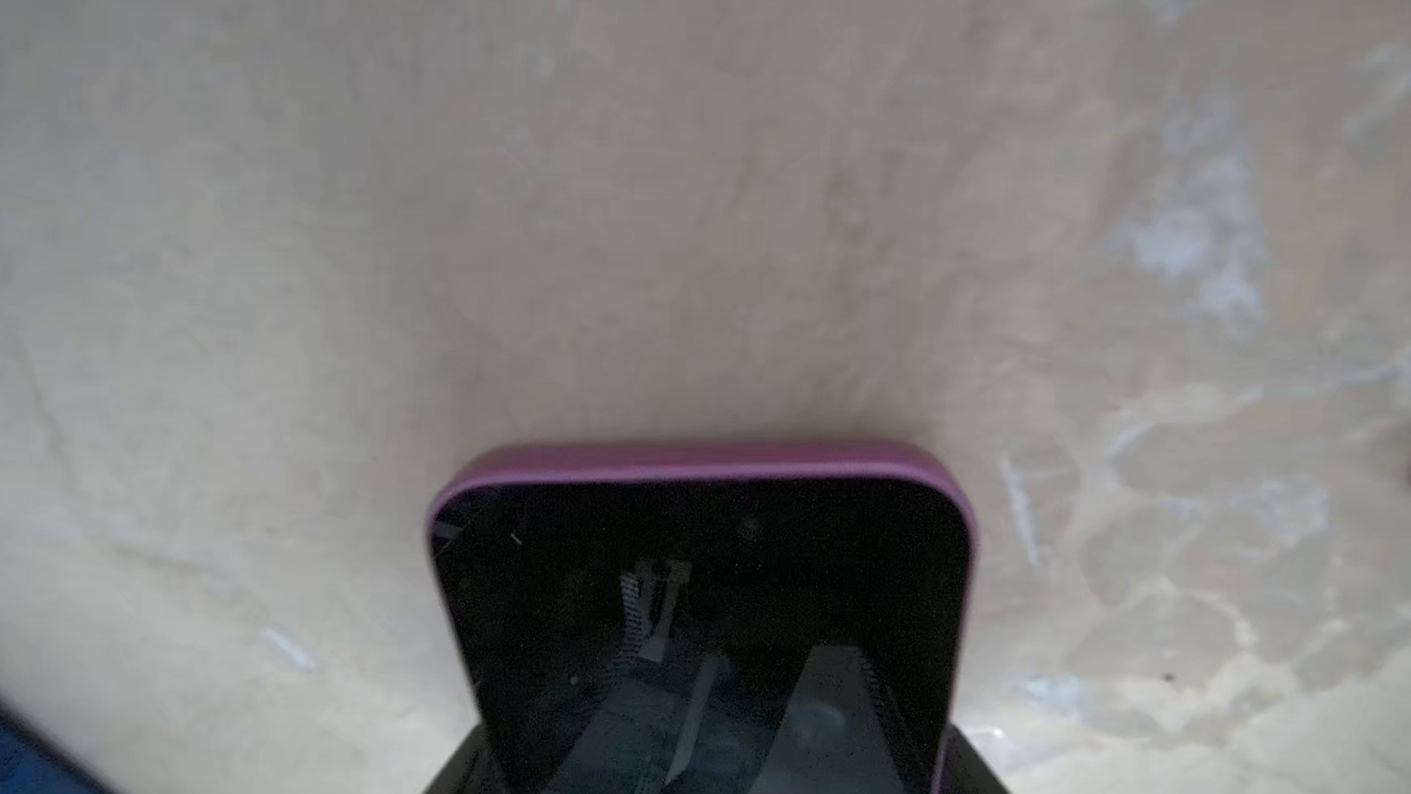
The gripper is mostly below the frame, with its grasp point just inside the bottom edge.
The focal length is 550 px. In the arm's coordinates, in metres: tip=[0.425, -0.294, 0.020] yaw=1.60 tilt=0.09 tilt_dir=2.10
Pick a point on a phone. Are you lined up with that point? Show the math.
Phone: pixel (707, 607)
Spot straight below the gripper: (740, 751)
Error right in the picture ≈ -0.005 m
Error up in the picture ≈ 0.036 m
Picture right, in the arm's axes = (cos(yaw), sin(yaw)) = (cos(1.60), sin(1.60)) = (-0.029, 1.000)
Picture up, in the arm's axes = (-sin(yaw), cos(yaw)) = (-1.000, -0.029)
Move = error right × picture right + error up × picture up = -0.005 × (-0.029, 1.000) + 0.036 × (-1.000, -0.029) = (-0.036, -0.006) m
Target = tip + move = (0.425, -0.294) + (-0.036, -0.006) = (0.389, -0.300) m
Distance to move = √((-0.036)² + (-0.006)²) = 0.036 m
Lined up (within 0.02 m)? 0.036 ≥ 0.02, so no
